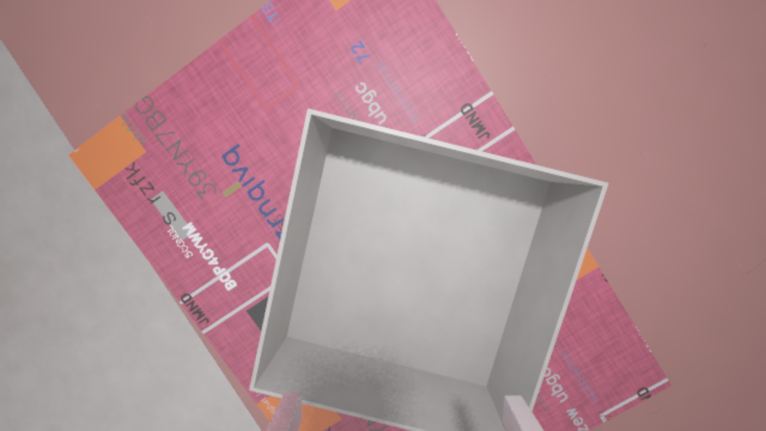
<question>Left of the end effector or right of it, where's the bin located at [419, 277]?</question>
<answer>Right</answer>
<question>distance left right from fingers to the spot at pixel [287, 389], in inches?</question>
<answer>3.3 inches to the left</answer>
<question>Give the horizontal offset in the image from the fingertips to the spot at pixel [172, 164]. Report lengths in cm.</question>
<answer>21.1 centimeters to the left</answer>
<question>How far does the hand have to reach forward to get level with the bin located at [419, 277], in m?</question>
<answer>0.197 meters</answer>
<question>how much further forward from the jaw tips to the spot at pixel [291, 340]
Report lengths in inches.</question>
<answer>7.7 inches</answer>
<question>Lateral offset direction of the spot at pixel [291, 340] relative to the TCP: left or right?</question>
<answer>Left</answer>
